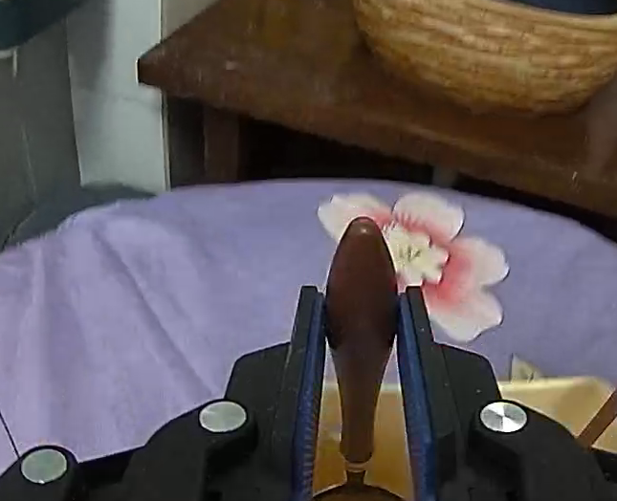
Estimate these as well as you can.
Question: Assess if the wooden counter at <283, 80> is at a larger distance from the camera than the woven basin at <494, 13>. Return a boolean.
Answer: true

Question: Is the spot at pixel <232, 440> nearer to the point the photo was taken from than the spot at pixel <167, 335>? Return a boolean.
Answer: true

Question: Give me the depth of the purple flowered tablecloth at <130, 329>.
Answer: around 38.2 centimetres

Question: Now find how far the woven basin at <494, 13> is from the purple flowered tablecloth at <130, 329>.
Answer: around 43.9 centimetres

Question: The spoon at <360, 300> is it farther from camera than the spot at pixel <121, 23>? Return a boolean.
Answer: false

